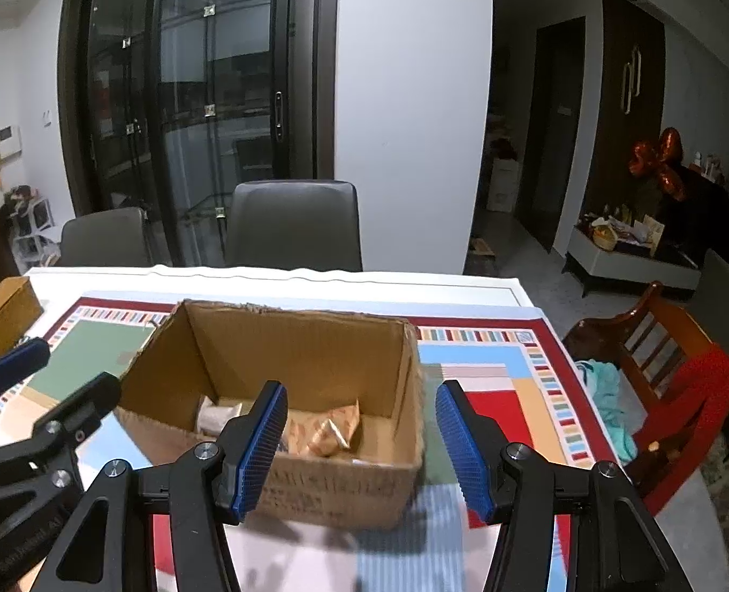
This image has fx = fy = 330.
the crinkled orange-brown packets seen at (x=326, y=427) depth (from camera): 302 mm
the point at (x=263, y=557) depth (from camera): 222 mm
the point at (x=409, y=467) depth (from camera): 169 mm
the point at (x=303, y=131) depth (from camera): 1246 mm
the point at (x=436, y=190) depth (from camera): 1279 mm
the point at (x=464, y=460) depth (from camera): 84 mm
